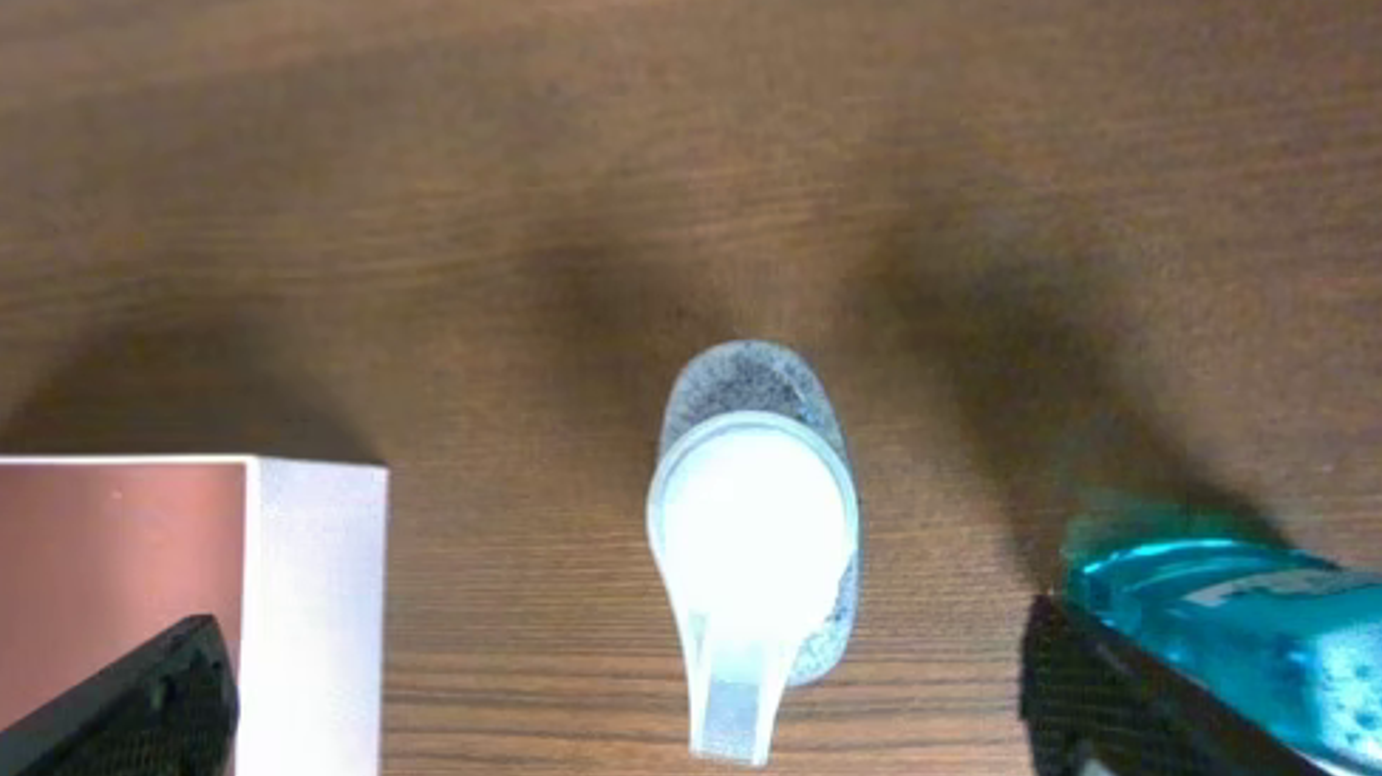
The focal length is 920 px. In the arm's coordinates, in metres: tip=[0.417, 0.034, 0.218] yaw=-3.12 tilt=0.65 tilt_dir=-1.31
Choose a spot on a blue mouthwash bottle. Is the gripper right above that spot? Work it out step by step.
Blue mouthwash bottle: at (1349, 655)
Where the gripper would land: (655, 610)
Error right in the image ≈ 0.121 m
Error up in the image ≈ -0.009 m
Image right, in the arm's axes = (cos(yaw), sin(yaw)) = (cos(-3.12), sin(-3.12)) = (-1.000, -0.022)
Image up, in the arm's axes = (-sin(yaw), cos(yaw)) = (0.022, -1.000)
Move = error right × image right + error up × image up = 0.121 × (-1.000, -0.022) + (-0.009) × (0.022, -1.000) = (-0.121, 0.006) m
Target = tip + move = (0.417, 0.034) + (-0.121, 0.006) = (0.296, 0.040) m
Length of the move = √((-0.121)² + 0.006²) = 0.121 m
Lined up (within 0.02 m)? 0.121 ≥ 0.02, so no
